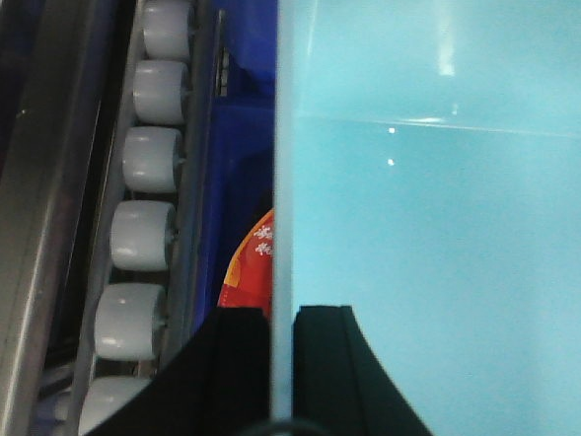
Estimate how far from the lens pixel [348, 63] is.
Approximately 21.5 cm.
How far does pixel [344, 243] lie from the point of view of this shot?
The depth is 21.7 cm.
How far away does pixel [436, 103] sit from the point where this was shot?
22.7 cm from the camera.
Depth of pixel [82, 23] from the viewer?
29.7 cm, roughly.
Is pixel [95, 347] out past 40 cm from the camera? True or false?
false
For the log: distance between pixel [436, 103] and pixel [82, 23]?
I get 22.0 cm.
Please estimate how far pixel [329, 225] lies from pixel [522, 166].
~9.5 cm
